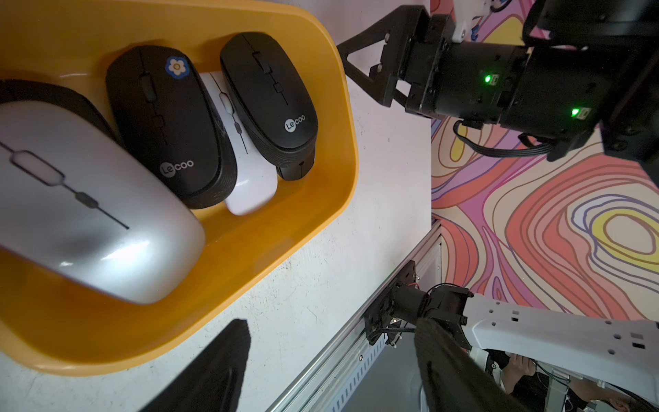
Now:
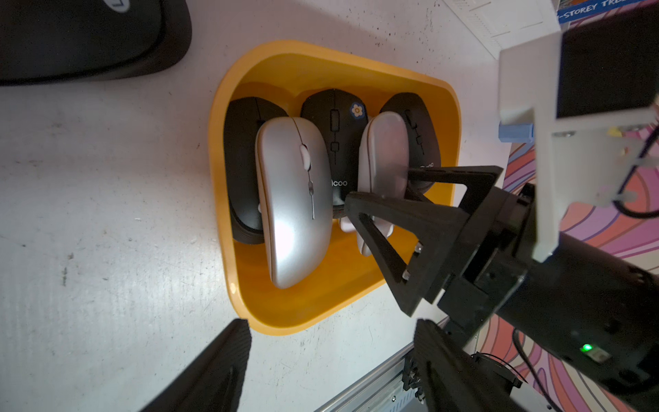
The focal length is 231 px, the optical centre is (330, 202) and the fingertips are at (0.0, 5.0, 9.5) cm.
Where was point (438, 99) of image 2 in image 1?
[294, 32]
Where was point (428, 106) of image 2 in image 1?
[281, 43]
